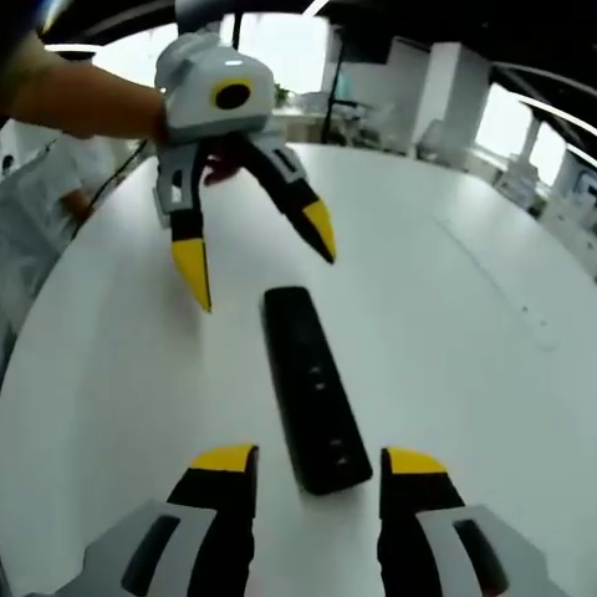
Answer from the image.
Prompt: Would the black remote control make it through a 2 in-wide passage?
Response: yes

